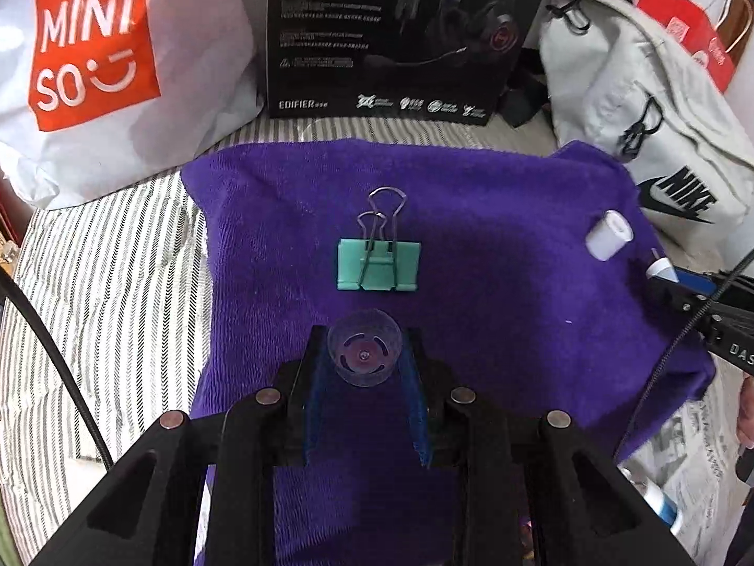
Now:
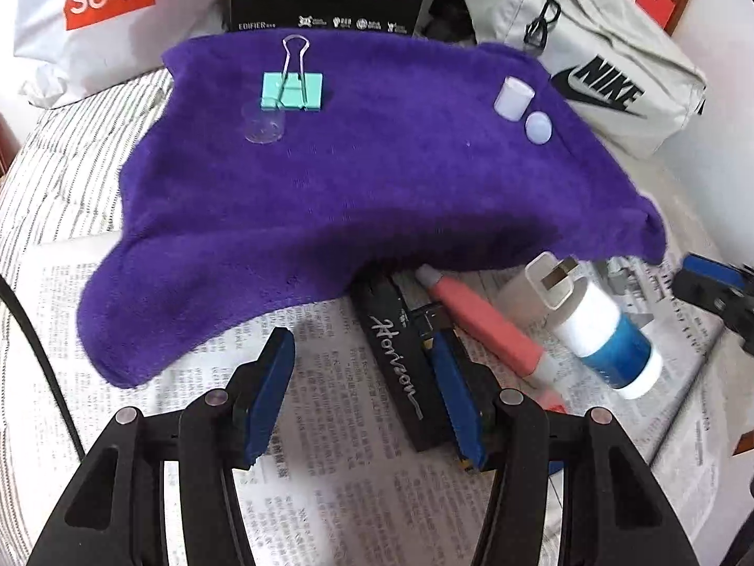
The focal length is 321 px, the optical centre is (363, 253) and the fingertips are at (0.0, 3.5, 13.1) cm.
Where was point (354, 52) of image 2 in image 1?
[440, 179]
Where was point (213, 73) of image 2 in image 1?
[262, 219]
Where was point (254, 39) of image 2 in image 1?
[311, 156]
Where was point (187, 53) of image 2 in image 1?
[219, 186]
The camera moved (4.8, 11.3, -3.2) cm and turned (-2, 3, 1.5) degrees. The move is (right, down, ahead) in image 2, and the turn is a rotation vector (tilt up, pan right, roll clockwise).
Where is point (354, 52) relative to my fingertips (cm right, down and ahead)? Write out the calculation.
Same point in image 1: (440, 179)
Lens distortion: too large to triangulate
Depth by eye ~ 23.3 cm
Right of the camera ~ -0.8 cm
Down from the camera ~ -17.0 cm
Offset = (right, down, depth) - fingertips = (-0.8, -17.0, 23.3) - (0.0, 3.5, 13.1) = (-0.8, -20.5, 10.2) cm
Between the fingers? no
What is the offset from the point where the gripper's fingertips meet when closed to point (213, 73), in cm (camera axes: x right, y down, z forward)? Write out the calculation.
Same point in image 1: (262, 219)
Lens distortion: too large to triangulate
Depth by eye ~ 18.6 cm
Right of the camera ~ -10.8 cm
Down from the camera ~ -12.9 cm
Offset = (right, down, depth) - fingertips = (-10.8, -12.9, 18.6) - (0.0, 3.5, 13.1) = (-10.8, -16.4, 5.5) cm
Between the fingers? no
